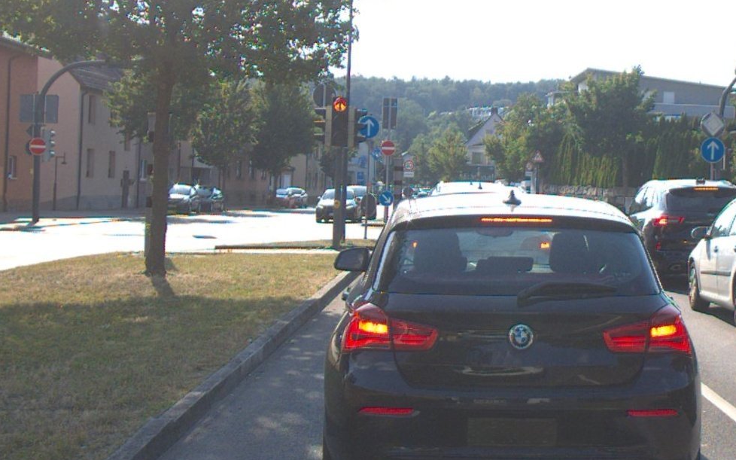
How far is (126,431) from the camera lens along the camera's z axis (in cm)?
702

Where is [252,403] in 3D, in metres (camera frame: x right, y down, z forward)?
(-0.80, 1.15, 8.60)

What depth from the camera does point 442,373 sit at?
16.7 ft

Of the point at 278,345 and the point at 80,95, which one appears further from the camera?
the point at 80,95

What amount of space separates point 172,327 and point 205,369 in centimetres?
272

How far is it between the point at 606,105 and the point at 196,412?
55.4 metres

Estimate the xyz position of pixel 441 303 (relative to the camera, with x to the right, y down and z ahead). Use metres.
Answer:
(0.31, 0.30, 5.14)

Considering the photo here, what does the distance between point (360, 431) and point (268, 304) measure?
9065 millimetres

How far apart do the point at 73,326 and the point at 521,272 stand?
24.9ft

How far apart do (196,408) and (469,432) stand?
3.25 m

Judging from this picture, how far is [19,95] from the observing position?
181 feet

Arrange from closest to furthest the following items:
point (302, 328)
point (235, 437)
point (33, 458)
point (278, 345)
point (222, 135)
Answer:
point (33, 458) → point (235, 437) → point (278, 345) → point (302, 328) → point (222, 135)

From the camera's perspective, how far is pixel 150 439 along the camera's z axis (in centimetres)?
679

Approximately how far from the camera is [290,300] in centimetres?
1472

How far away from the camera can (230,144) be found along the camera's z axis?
7804 centimetres

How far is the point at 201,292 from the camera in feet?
51.9

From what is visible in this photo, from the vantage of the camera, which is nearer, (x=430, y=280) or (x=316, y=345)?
(x=430, y=280)

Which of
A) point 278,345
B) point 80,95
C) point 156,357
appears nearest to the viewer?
point 156,357

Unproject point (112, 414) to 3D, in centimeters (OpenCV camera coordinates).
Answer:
(-150, 103, 739)

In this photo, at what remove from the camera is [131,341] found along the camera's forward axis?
10.9 m

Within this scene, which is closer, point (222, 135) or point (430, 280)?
point (430, 280)

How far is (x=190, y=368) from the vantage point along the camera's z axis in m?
9.26

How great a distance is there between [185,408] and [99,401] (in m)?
0.64
